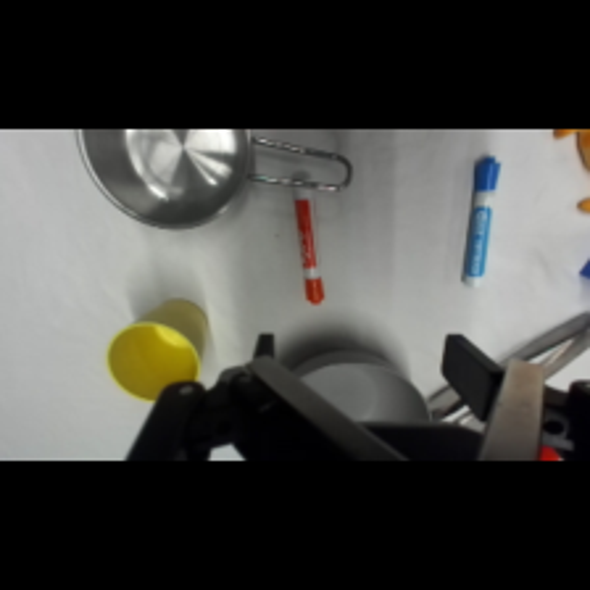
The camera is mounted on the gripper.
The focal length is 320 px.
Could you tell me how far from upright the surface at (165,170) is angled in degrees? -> 88 degrees
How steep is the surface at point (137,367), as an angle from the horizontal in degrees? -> 81 degrees
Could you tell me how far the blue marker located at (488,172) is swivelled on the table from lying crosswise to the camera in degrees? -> 87 degrees
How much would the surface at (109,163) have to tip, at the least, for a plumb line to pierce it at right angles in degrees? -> 83 degrees
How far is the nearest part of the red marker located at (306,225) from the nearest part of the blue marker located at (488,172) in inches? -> 5.8 in
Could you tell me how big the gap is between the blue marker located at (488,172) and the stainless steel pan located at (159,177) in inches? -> 5.2 in
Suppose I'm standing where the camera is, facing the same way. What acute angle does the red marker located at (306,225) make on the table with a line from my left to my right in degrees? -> 82 degrees
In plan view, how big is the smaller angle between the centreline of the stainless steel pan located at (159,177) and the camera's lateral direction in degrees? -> 0 degrees
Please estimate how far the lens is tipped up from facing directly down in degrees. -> 19 degrees
